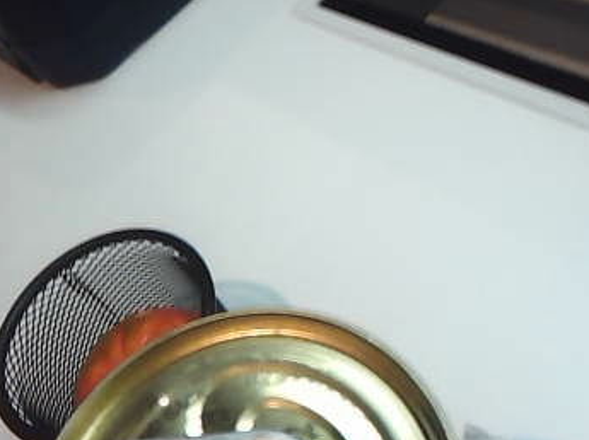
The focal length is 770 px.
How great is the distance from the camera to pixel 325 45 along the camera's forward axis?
1.659 ft

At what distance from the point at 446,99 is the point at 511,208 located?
8.8cm

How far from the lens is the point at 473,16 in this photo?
1.573ft

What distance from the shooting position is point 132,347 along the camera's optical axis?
31.3 centimetres

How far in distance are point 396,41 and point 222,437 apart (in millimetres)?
418

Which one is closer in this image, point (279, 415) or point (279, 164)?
point (279, 415)

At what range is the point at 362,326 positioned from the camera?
0.378 m

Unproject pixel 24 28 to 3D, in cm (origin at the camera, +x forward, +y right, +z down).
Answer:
(51.1, -17.6, -12.6)

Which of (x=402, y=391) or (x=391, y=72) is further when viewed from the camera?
(x=391, y=72)

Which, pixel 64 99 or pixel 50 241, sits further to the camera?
pixel 64 99

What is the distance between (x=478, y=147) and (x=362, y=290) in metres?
0.104

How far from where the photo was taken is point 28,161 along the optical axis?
0.532 meters

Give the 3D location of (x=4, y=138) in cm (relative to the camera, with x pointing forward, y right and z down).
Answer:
(55.5, -20.5, -5.8)

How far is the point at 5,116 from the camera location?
0.569 metres

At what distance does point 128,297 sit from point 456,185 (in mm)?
180

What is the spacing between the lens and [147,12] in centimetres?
54.6

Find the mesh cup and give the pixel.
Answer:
(98,326)

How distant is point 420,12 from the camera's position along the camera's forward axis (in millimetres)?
497
